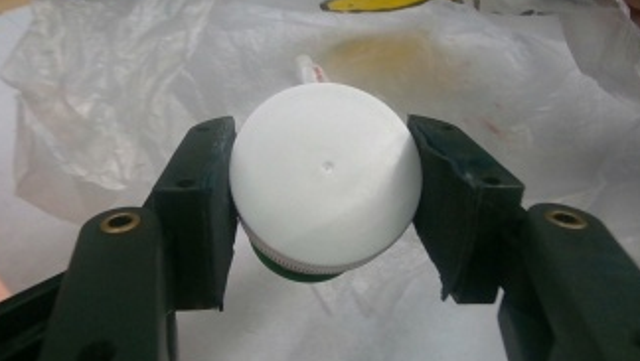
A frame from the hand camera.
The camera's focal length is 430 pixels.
Question: So how far away from us is the small white jar near (328, 188) in this picture? A rough figure will do.
Answer: 82 mm

Question: Which of the surface at (567, 89) and the surface at (16, 143) is at the front, depth-wise?
Answer: the surface at (16, 143)

Question: depth from camera for the surface at (257, 273)
A rough figure will do.
Answer: 219 mm

